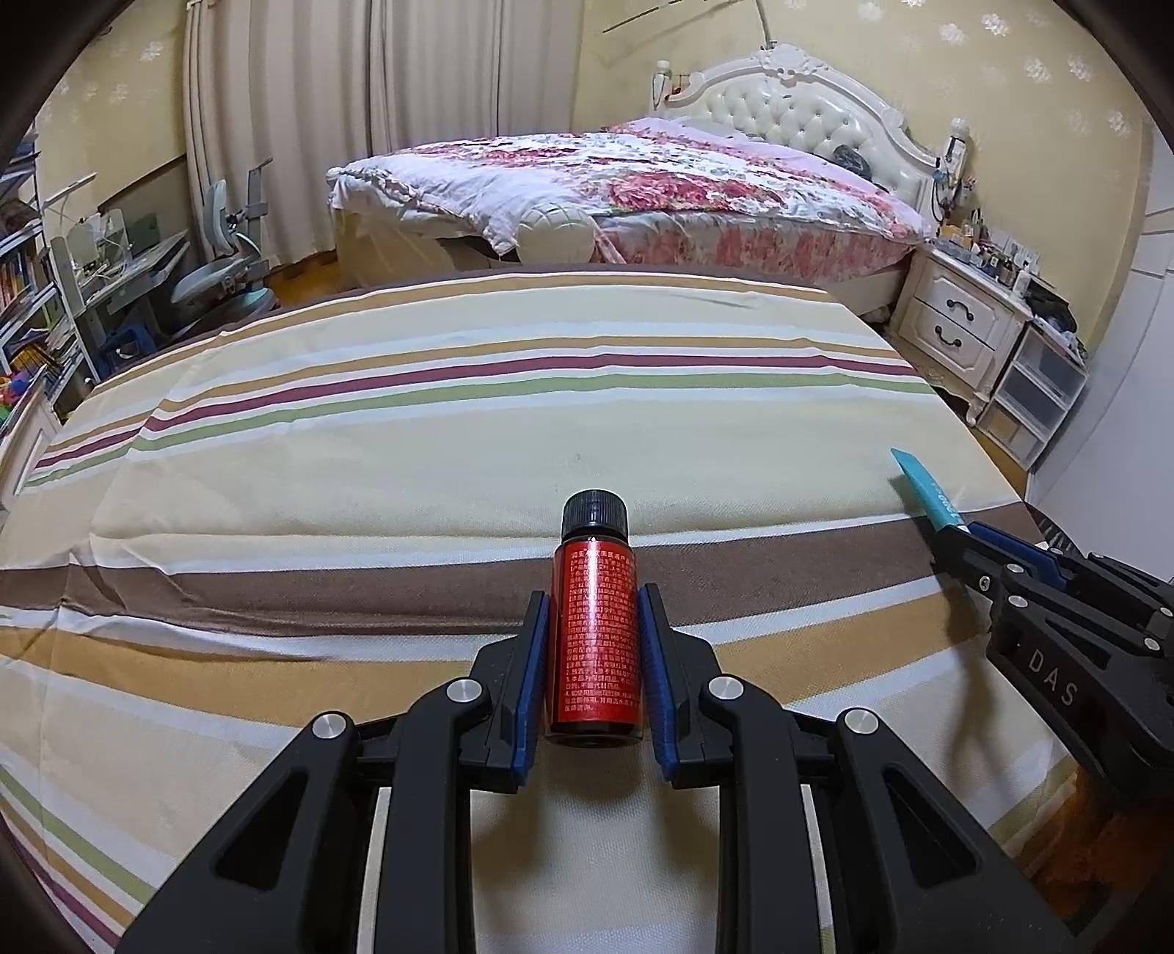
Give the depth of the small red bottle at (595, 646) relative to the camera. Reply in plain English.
In this image, the depth of the small red bottle at (595, 646) is roughly 3.8 in.
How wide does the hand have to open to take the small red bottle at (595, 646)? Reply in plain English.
A grasp on the small red bottle at (595, 646) requires a jaw opening of about 0.8 in.
